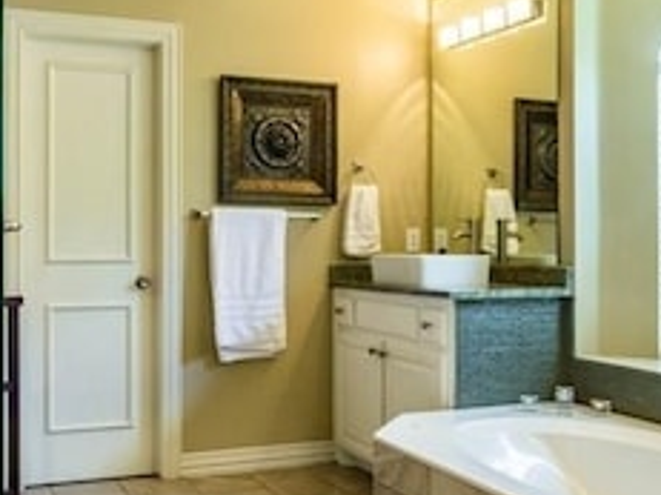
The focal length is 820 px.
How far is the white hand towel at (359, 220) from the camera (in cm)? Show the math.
Endpoints: (363, 182), (361, 257)
Real size: about 34.6 cm
Size in pixels = sqrt((363 - 361)^2 + (257 - 182)^2) = 75 px
Distance from the camera = focal length * real size / size in pixels = 820 * 34.6 / 75 = 378.3 cm
